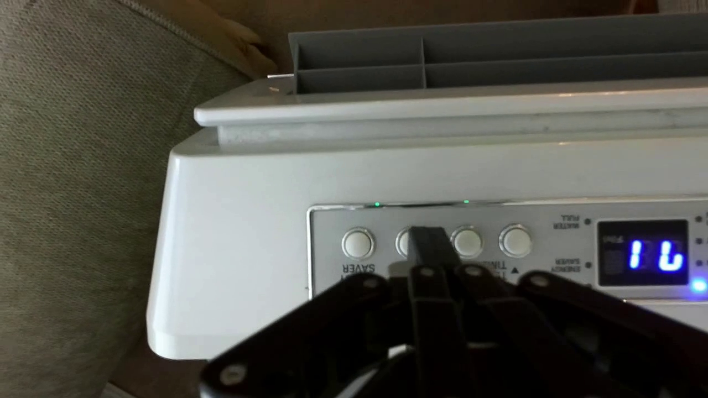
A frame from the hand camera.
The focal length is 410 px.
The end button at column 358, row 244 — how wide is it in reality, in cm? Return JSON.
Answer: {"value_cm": 1.6}
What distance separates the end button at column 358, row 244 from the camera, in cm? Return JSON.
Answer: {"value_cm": 19.6}
